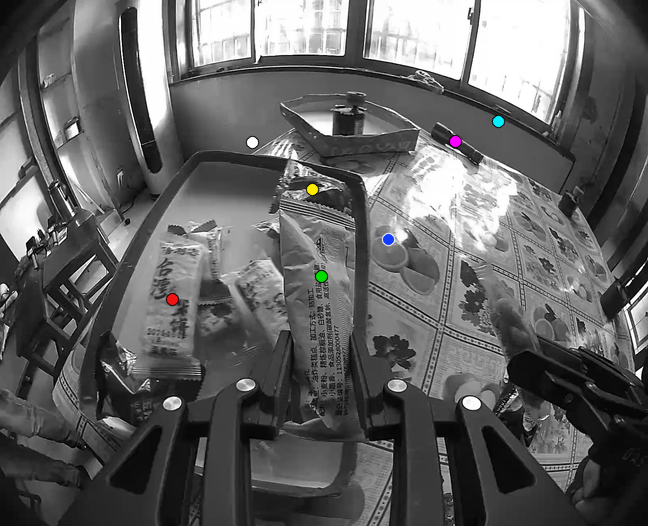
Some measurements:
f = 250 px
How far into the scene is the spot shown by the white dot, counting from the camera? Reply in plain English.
Roughly 149.0 cm from the viewpoint.
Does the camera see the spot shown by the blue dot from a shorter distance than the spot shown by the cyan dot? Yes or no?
yes
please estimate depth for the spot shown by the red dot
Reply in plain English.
Close to 13.3 cm.
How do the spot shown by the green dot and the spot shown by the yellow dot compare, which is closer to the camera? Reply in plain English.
Going with the spot shown by the green dot.
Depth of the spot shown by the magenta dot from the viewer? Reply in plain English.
51.2 cm or so.
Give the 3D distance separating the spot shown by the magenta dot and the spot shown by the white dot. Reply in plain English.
~139.0 cm
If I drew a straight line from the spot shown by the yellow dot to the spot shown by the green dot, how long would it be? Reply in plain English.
Straight line: 11.4 cm.
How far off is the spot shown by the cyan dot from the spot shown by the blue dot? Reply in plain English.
That's roughly 124.8 cm.
